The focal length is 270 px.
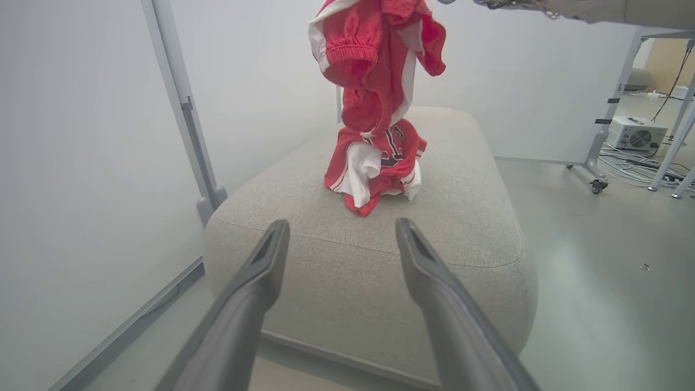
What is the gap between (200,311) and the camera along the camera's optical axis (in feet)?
2.323

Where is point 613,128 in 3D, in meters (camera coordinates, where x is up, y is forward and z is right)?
(0.536, 1.703, 1.798)

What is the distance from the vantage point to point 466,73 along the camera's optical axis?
51.30 inches

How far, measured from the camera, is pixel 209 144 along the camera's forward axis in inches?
30.37

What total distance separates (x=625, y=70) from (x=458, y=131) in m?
1.004

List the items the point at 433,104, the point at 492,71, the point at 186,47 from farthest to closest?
the point at 433,104 → the point at 492,71 → the point at 186,47

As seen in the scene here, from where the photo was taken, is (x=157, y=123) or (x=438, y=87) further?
(x=438, y=87)

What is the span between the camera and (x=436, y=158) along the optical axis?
0.575 metres

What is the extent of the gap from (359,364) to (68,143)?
659mm

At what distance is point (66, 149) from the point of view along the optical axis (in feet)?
1.473

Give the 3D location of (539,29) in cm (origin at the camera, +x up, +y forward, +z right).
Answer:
(79.1, 111.9, 84.5)

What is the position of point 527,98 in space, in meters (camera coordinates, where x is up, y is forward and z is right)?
(0.544, 1.279, 0.887)

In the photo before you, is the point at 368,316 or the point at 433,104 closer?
the point at 368,316

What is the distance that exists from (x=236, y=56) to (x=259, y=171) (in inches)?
15.25

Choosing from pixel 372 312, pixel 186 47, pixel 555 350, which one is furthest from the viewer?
pixel 186 47

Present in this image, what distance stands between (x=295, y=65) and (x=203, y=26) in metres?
0.484

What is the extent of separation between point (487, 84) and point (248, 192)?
4.336ft

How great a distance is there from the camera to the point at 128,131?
550 mm

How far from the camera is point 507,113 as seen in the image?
4.403ft

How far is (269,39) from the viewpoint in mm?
931

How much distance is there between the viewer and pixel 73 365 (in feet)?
1.613

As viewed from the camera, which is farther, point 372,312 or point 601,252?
point 601,252

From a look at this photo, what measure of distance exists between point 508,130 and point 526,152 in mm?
172
